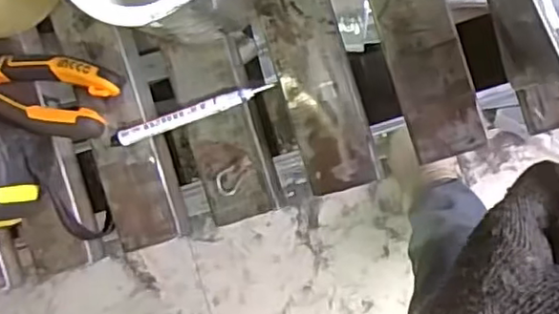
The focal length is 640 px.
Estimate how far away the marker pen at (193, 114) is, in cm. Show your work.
Edge pixels: (112, 142), (276, 82)
Actual span across the line of sight ≈ 12.2 cm
Span in the image = √((276 − 112)² + (142 − 82)²) = 175 px
Depth = focal length × actual span ÷ span in the image = 640 × 12.2 ÷ 175 = 44.6 cm
